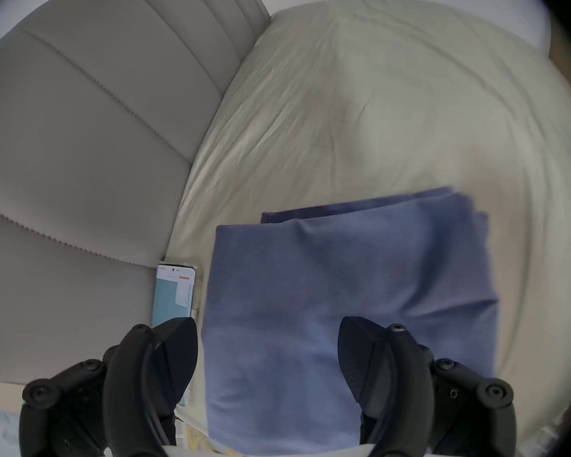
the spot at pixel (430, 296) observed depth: 13.4 centimeters.
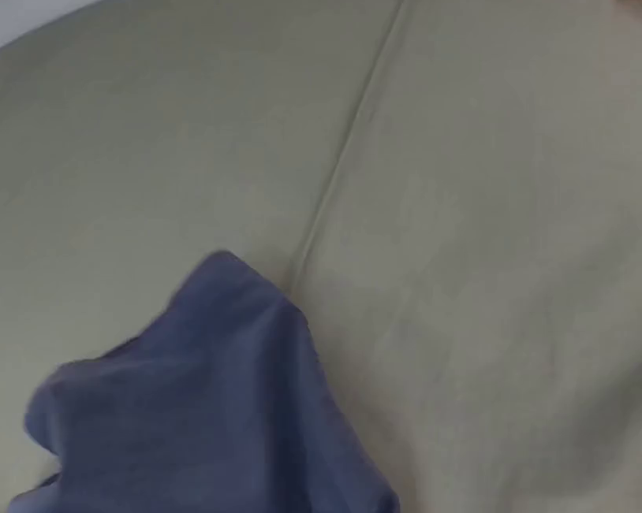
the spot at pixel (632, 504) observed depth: 11.7 centimeters.
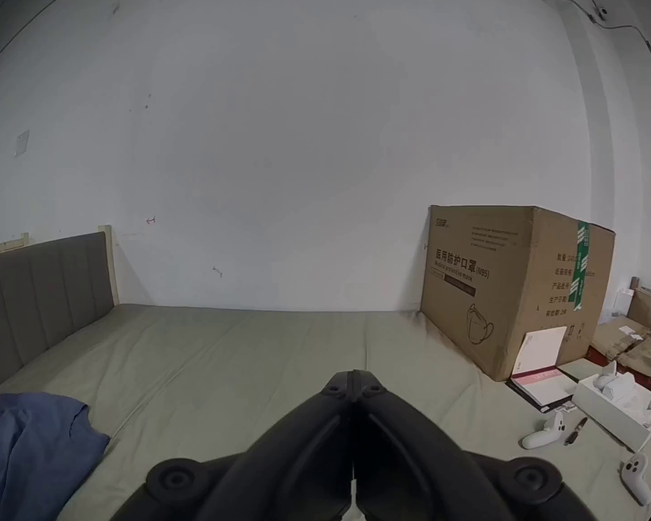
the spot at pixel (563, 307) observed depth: 53.2 centimeters.
